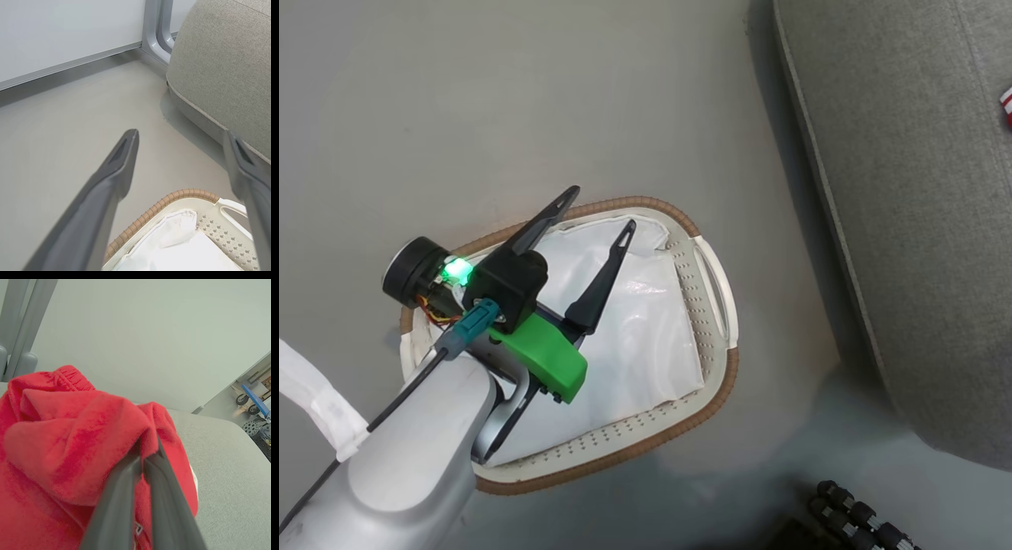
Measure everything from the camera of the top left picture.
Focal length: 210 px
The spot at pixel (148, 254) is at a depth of 295 mm.
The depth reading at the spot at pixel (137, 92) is 579 mm.
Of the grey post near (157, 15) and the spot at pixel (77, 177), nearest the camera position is the spot at pixel (77, 177).
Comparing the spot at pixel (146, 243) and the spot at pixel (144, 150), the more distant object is the spot at pixel (144, 150).
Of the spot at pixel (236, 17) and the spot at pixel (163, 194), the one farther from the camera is the spot at pixel (163, 194).
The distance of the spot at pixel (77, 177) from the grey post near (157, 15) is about 493 mm.
